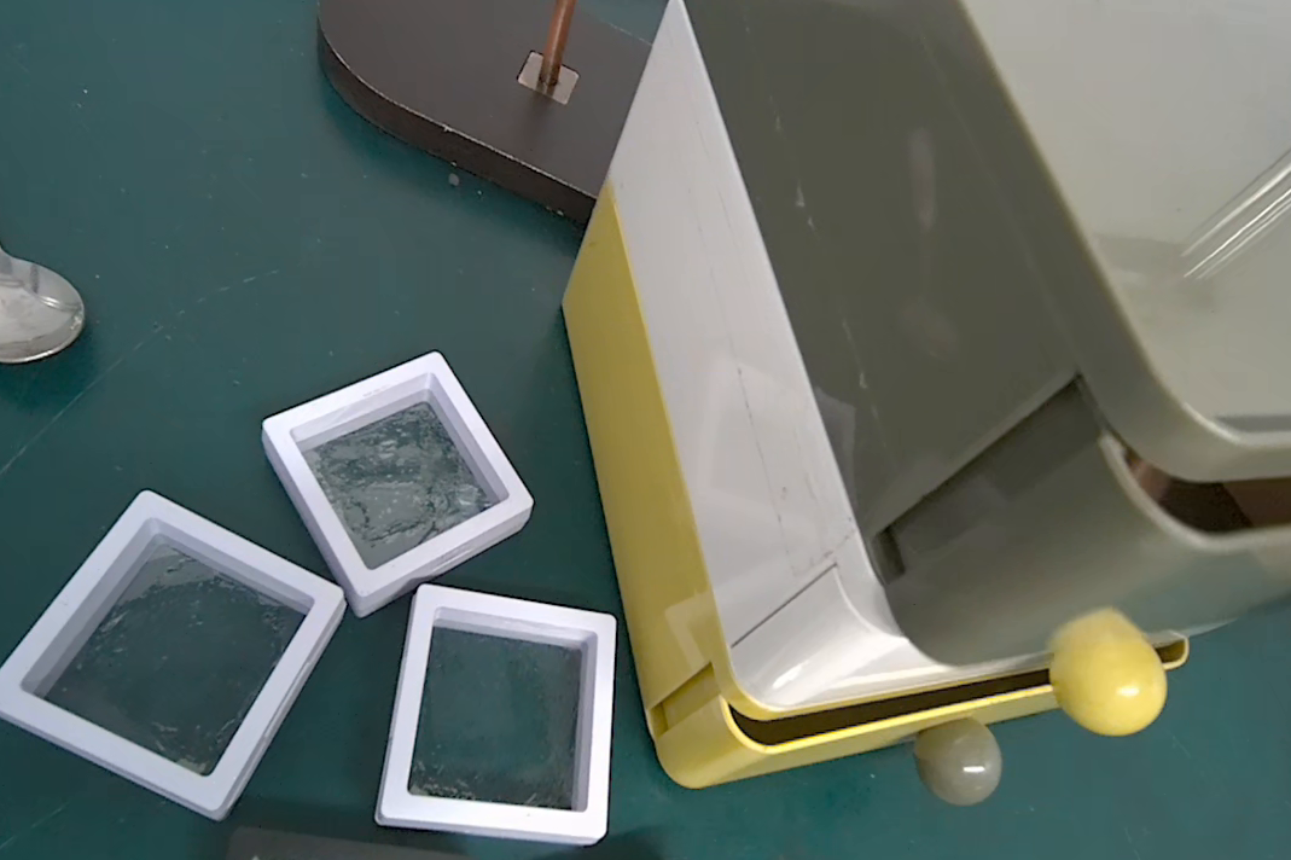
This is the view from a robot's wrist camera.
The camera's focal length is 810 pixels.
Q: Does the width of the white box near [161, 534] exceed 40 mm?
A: Yes.
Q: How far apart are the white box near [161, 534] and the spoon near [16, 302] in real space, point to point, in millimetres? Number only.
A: 91
